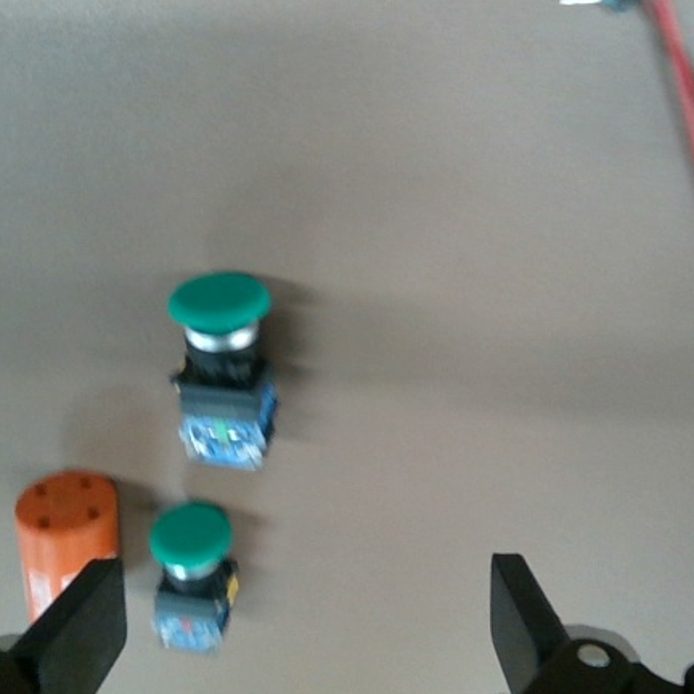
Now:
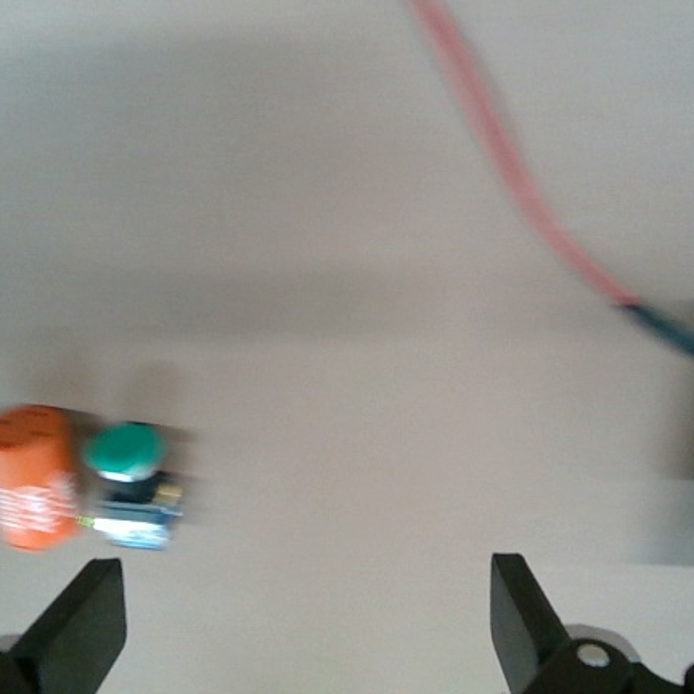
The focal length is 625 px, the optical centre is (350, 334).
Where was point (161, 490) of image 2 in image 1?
[220, 584]
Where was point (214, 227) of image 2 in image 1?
[341, 287]
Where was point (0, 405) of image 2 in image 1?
[39, 465]
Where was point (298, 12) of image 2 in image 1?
[498, 37]
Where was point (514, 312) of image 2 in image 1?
[692, 420]
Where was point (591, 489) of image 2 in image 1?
out of view
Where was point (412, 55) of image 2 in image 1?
[633, 104]
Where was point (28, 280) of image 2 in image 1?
[96, 326]
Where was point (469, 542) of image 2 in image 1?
hidden
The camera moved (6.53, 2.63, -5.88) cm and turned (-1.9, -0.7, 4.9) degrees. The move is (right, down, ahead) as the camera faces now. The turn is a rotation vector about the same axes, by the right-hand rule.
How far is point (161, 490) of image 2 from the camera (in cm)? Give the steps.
Same point in image 1: (220, 584)
Lens distortion: small
Without the rotation = (220, 584) rotated by (1.9, 0.7, -4.9) degrees = (250, 569)
Shift in x = 250 - 161 = 89 px
Pixels from centre = 250 - 350 = -100 px
Depth = (focal length · move right - pixels from centre · move ahead) / shift = (625 · 6.53 - (-100) · (-5.88)) / 89 = (4081.25 - 588) / 89 = 3493.25 / 89 = 39.2 cm
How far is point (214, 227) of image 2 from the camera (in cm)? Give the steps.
Same point in image 1: (341, 287)
Lens distortion: small
Without the rotation = (341, 287) rotated by (1.9, 0.7, -4.9) degrees = (344, 267)
Shift in x = 344 - 214 = 130 px
Pixels from centre = 344 - 350 = -6 px
Depth = (focal length · move right - pixels from centre · move ahead) / shift = (625 · 6.53 - (-6) · (-5.88)) / 130 = (4081.25 - 35.28) / 130 = 4045.97 / 130 = 31.1 cm
